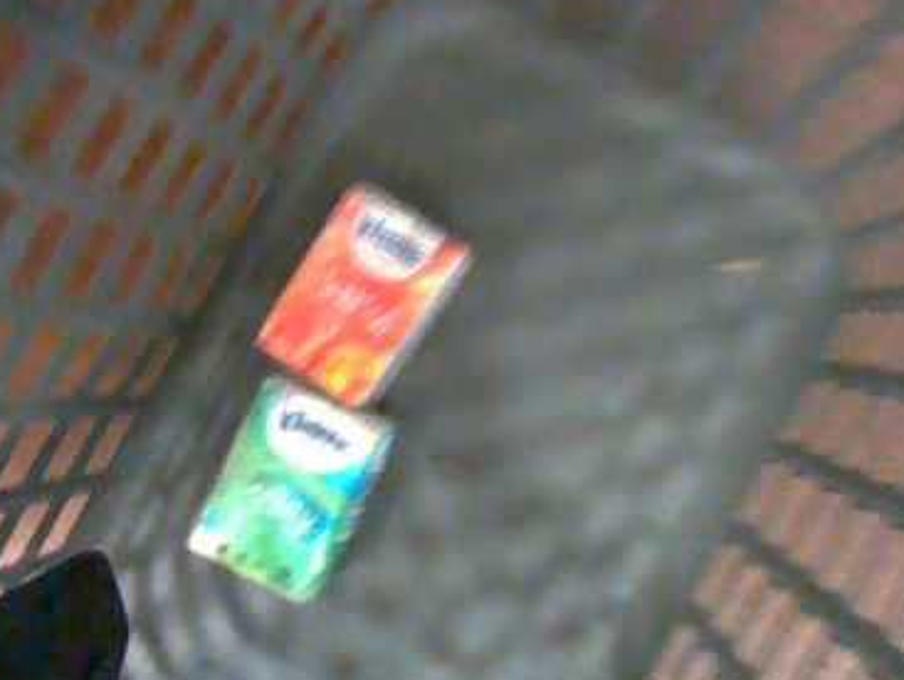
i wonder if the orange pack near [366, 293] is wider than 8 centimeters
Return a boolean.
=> false
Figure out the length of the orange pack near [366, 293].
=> 7.9 centimeters
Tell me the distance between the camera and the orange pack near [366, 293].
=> 31.2 centimeters
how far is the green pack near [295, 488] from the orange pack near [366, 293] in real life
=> 7.9 centimeters
